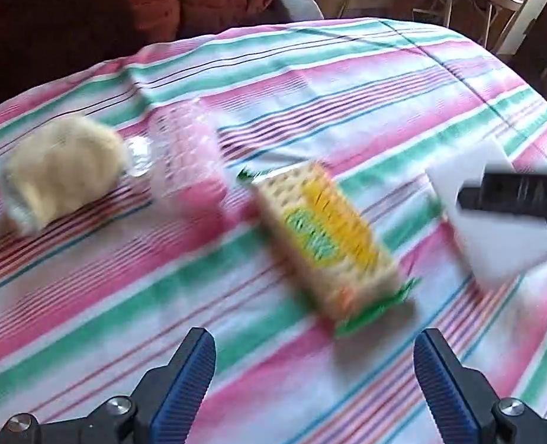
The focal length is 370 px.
Q: Tell me the distance from the viewpoint to the point at x=356, y=83. (Unit: m) Leave out the unit.
A: 0.308
Q: the depth at the point at x=456, y=268, in m? Leave out the unit.
A: 0.212
Q: Depth estimate for the point at x=36, y=39, please. (Unit: m) Leave out the unit.
A: 0.336
Q: Tell me how far into the scene the point at x=476, y=220 sits, measured from the camera. (Unit: m) Leave out the unit.
A: 0.198
Q: What's the z-distance of the point at x=235, y=241 from the camera, in m? Leave out the unit.
A: 0.201
